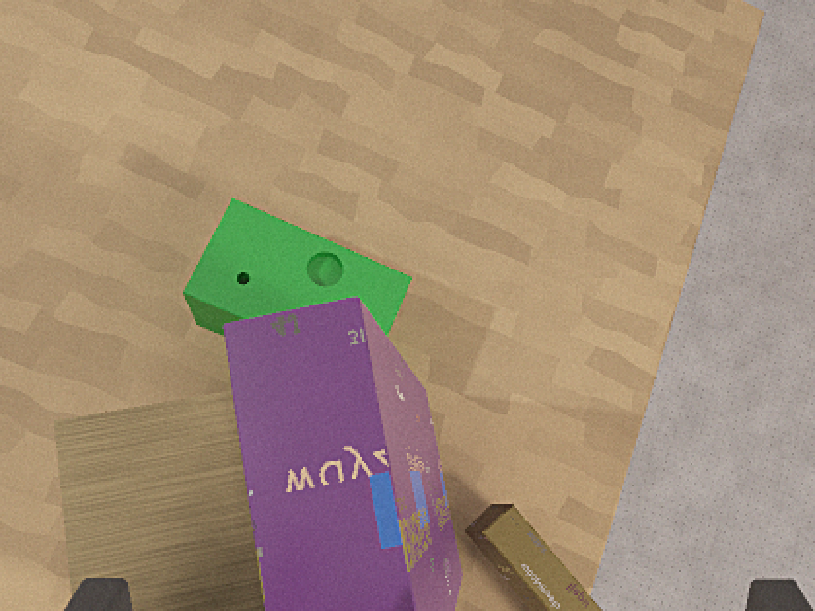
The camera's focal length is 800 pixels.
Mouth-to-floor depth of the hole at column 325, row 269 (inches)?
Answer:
~0.3 in
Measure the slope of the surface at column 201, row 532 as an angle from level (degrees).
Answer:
~0°
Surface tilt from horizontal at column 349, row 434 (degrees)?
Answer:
~14°
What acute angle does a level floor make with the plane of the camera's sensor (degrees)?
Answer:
~17°
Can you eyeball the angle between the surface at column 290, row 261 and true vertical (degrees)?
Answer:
~90°
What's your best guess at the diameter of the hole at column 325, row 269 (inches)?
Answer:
~0.6 in
